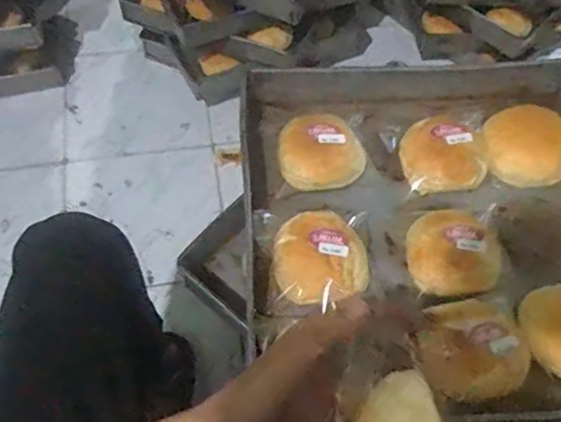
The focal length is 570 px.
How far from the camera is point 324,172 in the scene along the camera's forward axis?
24.33 inches

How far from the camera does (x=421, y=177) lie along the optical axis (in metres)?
0.63

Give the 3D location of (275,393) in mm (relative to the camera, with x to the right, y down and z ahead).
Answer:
(-3, 103, 326)

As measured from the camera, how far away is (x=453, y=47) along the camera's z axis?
1.21 meters

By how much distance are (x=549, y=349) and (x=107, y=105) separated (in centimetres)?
95.3

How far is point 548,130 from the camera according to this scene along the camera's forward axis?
629 mm

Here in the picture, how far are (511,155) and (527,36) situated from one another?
0.65 m

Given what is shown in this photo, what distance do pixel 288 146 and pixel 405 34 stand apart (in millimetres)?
785

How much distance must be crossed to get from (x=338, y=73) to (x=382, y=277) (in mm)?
256

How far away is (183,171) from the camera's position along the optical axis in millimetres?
1129

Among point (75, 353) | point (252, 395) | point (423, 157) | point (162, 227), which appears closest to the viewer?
point (252, 395)

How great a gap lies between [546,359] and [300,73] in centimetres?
40.5

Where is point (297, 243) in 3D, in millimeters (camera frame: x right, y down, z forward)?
(17, 32, 572)

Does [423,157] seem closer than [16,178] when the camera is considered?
Yes

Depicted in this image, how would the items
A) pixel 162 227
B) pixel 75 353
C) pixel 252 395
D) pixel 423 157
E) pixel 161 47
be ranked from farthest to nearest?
pixel 161 47 > pixel 162 227 > pixel 423 157 > pixel 75 353 > pixel 252 395

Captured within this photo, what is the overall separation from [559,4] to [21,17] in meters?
1.06

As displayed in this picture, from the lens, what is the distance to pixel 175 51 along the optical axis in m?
1.19

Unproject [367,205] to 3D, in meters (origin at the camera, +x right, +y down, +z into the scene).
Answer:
(0.100, -0.006, 0.654)

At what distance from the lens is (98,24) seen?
1308 mm

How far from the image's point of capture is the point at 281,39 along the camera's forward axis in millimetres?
1104

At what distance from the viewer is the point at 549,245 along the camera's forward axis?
63.5 centimetres

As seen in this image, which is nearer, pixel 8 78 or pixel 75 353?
pixel 75 353

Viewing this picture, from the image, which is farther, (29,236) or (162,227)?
(162,227)
